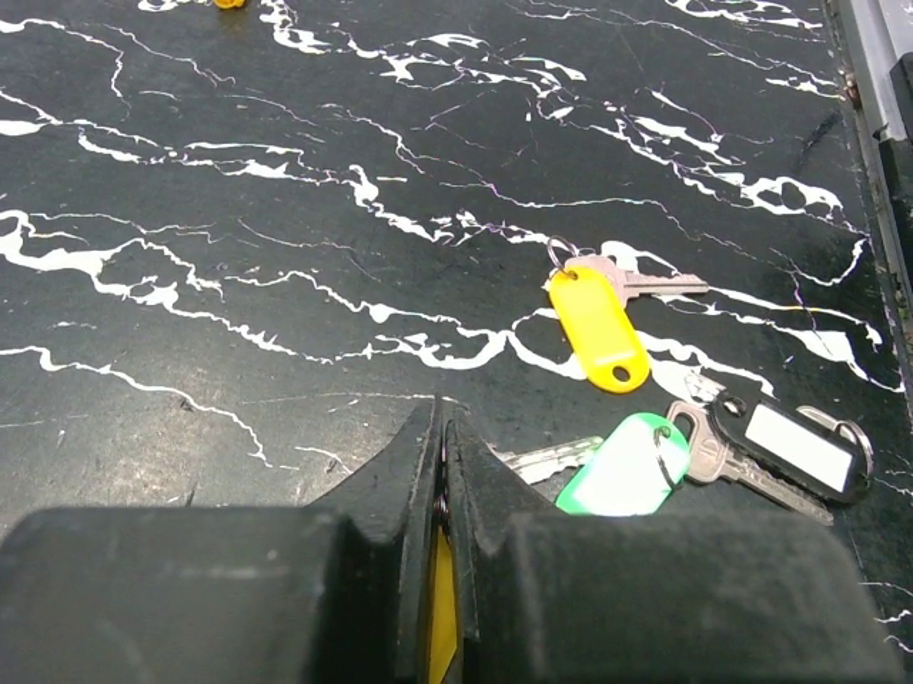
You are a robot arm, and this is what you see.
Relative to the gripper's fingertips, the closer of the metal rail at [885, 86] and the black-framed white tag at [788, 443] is the black-framed white tag.
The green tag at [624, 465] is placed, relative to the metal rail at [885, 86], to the left in this shot.
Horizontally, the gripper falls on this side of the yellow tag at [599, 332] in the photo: left
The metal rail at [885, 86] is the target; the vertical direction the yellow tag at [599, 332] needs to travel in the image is up.
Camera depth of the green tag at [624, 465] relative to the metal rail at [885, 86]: closer.
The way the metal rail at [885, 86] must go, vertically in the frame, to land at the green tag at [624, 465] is down.
